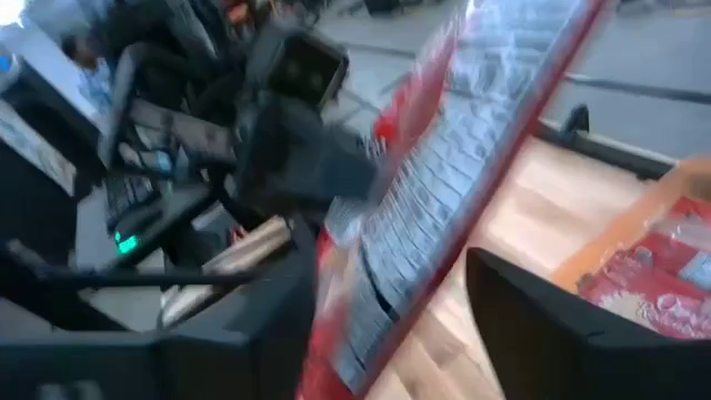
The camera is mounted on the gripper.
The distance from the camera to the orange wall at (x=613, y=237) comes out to 0.360 metres.
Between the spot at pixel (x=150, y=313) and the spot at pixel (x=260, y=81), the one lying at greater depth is the spot at pixel (x=150, y=313).
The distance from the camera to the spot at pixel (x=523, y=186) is 0.540 metres.
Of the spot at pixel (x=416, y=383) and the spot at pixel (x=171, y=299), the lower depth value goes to the spot at pixel (x=416, y=383).
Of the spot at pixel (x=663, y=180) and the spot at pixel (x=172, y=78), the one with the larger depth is the spot at pixel (x=663, y=180).
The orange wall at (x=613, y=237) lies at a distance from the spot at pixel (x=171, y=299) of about 0.718 metres.
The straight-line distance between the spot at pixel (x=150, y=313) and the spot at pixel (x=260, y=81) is 0.665 metres.
